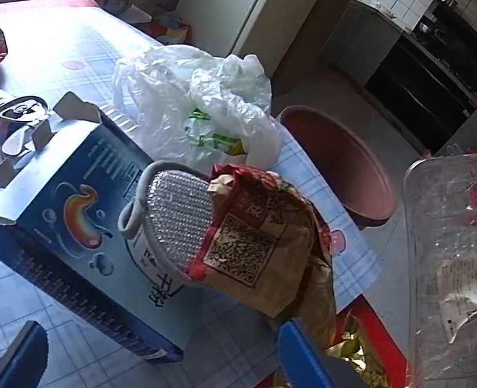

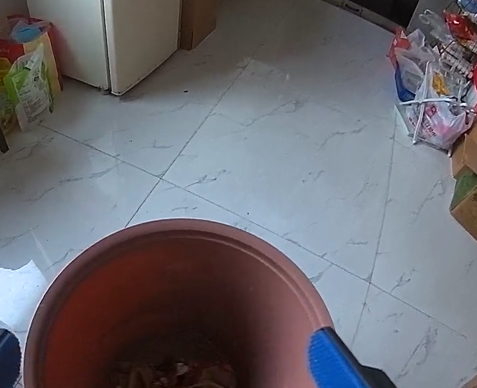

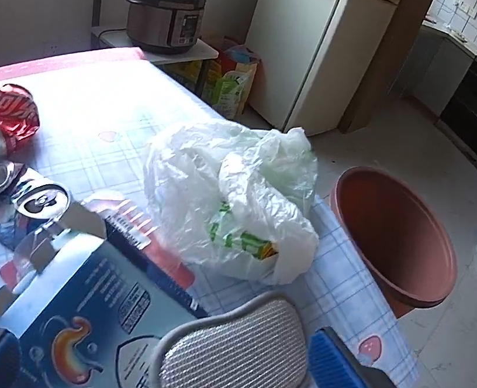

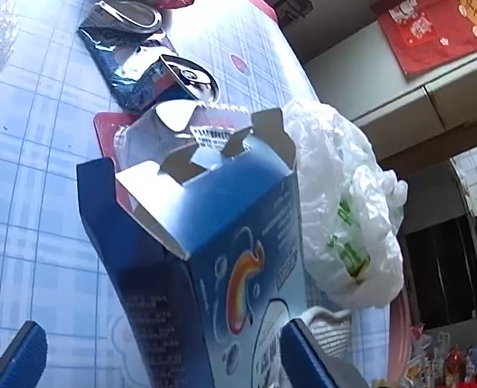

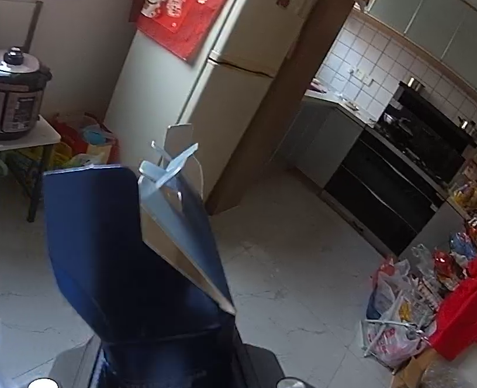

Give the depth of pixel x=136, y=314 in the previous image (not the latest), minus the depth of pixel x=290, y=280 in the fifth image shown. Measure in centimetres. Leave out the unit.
-186.6
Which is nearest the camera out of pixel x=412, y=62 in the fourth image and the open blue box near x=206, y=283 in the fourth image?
open blue box near x=206, y=283 in the fourth image
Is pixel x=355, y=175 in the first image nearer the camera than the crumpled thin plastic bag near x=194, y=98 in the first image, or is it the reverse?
crumpled thin plastic bag near x=194, y=98 in the first image
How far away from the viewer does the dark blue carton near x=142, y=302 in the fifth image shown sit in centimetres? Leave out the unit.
7.5
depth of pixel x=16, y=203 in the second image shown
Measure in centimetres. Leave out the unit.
103.6
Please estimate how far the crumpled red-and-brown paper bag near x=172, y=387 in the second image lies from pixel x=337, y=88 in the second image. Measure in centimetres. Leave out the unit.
169.0
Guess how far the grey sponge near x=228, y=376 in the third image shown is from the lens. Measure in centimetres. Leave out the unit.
22.3
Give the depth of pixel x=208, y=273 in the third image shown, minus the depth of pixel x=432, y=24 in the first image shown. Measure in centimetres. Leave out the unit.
-253.9
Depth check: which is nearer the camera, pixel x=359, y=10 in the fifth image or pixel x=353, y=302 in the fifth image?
pixel x=353, y=302 in the fifth image
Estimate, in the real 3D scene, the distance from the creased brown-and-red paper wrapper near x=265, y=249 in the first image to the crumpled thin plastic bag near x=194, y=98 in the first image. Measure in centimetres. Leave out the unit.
17.5
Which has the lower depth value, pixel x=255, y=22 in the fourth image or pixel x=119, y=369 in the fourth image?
pixel x=119, y=369 in the fourth image
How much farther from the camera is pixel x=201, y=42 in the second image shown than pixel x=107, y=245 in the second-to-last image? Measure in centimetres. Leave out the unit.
165.7
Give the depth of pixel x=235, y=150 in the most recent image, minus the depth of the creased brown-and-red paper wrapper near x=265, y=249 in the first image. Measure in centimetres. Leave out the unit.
169.5
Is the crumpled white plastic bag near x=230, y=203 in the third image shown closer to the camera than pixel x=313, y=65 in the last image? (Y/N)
Y.
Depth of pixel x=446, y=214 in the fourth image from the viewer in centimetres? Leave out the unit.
292.0
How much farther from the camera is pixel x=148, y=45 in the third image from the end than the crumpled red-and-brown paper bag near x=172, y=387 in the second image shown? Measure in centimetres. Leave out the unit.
80.5
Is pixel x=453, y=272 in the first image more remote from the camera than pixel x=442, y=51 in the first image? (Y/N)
N.
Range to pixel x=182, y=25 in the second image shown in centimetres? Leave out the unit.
159.3
